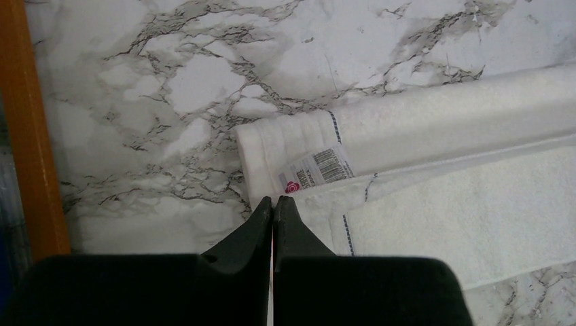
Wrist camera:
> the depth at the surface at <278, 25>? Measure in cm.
23.5 cm
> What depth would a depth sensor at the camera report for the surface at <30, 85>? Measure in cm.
18.6 cm
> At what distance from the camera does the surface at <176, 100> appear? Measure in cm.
22.3 cm
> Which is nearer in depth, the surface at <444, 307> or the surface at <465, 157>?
the surface at <444, 307>
